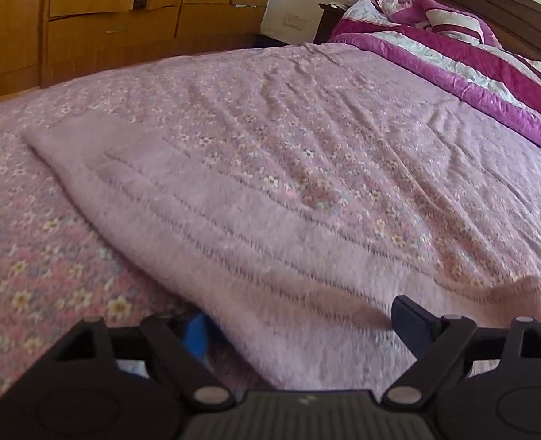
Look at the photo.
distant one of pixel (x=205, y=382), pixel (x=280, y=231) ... Pixel (x=280, y=231).
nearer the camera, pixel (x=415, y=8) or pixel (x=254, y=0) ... Pixel (x=415, y=8).
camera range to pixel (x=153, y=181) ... 20 centimetres.
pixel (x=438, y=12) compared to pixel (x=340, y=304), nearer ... Pixel (x=340, y=304).
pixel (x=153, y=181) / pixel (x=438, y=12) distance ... 166 centimetres.
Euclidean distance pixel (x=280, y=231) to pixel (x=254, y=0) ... 233 centimetres.
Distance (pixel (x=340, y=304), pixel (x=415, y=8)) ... 177 centimetres.
